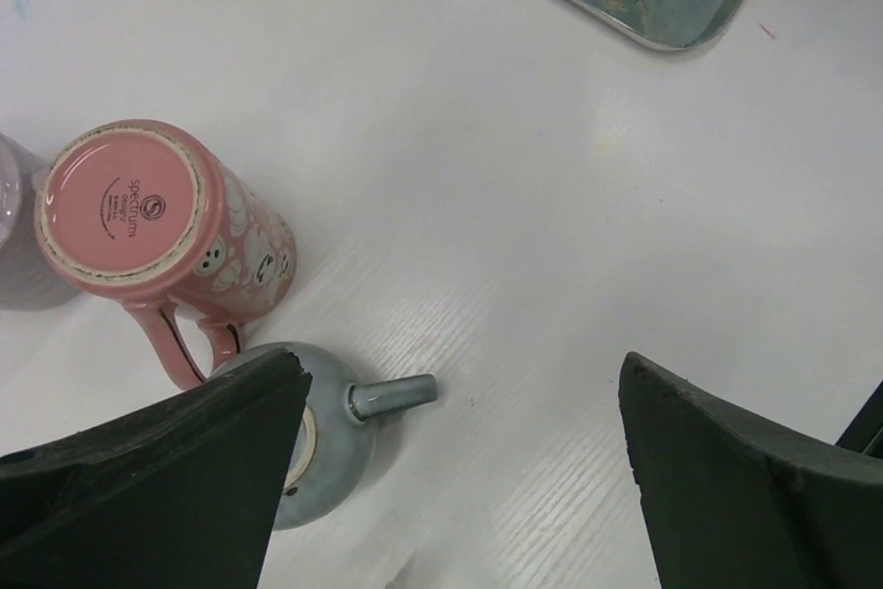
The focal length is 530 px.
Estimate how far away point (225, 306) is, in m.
0.295
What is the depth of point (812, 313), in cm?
35.6
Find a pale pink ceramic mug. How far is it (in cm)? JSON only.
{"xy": [160, 233], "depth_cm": 23.9}
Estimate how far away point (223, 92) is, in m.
0.371
